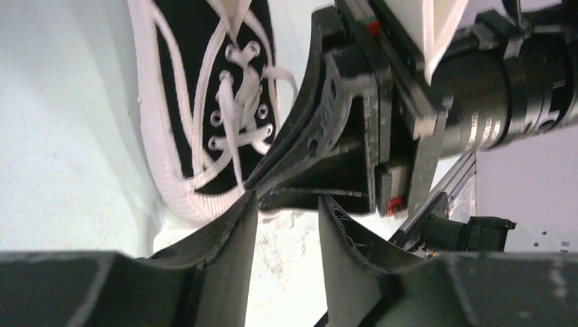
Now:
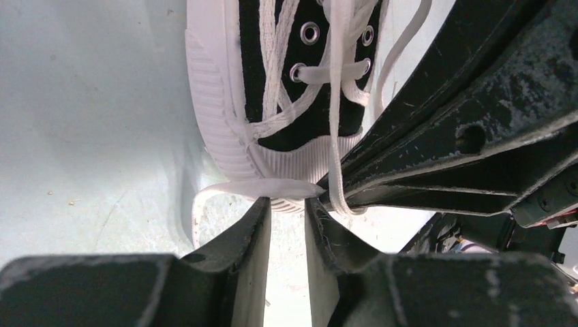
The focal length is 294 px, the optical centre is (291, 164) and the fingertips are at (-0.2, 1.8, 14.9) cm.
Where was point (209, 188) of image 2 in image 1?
[167, 227]
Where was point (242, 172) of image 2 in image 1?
[187, 213]
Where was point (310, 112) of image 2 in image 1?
[228, 168]
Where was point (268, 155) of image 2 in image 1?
[204, 200]
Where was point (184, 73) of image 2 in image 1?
[142, 151]
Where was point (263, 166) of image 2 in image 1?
[201, 208]
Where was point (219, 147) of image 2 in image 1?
[170, 198]
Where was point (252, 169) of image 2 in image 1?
[193, 210]
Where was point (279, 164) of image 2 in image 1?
[214, 205]
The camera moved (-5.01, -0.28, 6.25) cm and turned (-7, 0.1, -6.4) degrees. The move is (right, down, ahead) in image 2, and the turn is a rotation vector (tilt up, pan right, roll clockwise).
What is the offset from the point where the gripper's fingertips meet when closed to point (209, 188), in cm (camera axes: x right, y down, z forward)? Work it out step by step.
Match in image 1: (167, 227)
Lens distortion: small
Corrected for the turn = (167, 227) rotated by (7, -0.1, 6.4) degrees = (164, 176)
Parallax in x = 164 - 209 = -45 px
Pixels from centre = 164 - 291 = -127 px
Depth = (focal length × move right - pixels from centre × move ahead) / parallax = (294 × (-5.01) - (-127) × 6.25) / (-45) = (-1472.94 - (-793.75)) / (-45) = -679.19 / (-45) = 15.1 cm
Right of the camera = (x - centre x) × depth / focal length = (209 - 291) × 15.1 / 294 = -4.2 cm
Down from the camera = (y - centre y) × depth / focal length = (188 - 164) × 15.1 / 294 = 1.2 cm
From the fingertips = (right, down, depth) - fingertips = (-4.2, 1.2, 15.1) - (-0.2, 1.8, 14.9) = (-4.0, -0.6, 0.2) cm
Is that point where the fingertips would close? maybe
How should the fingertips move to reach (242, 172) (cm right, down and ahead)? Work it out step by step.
Match in image 1: (187, 213)
Lens distortion: small
Corrected for the turn = (187, 213) rotated by (7, -0.1, 6.4) degrees = (185, 165)
Parallax in x = 185 - 242 = -57 px
Pixels from centre = 185 - 291 = -106 px
Depth = (focal length × move right - pixels from centre × move ahead) / parallax = (294 × (-5.01) - (-106) × 6.25) / (-57) = (-1472.94 - (-662.5)) / (-57) = -810.44 / (-57) = 14.2 cm
Right of the camera = (x - centre x) × depth / focal length = (242 - 291) × 14.2 / 294 = -2.4 cm
Down from the camera = (y - centre y) × depth / focal length = (172 - 164) × 14.2 / 294 = 0.4 cm
From the fingertips = (right, down, depth) - fingertips = (-2.4, 0.4, 14.2) - (-0.2, 1.8, 14.9) = (-2.2, -1.4, -0.7) cm
Is that point where the fingertips would close? maybe
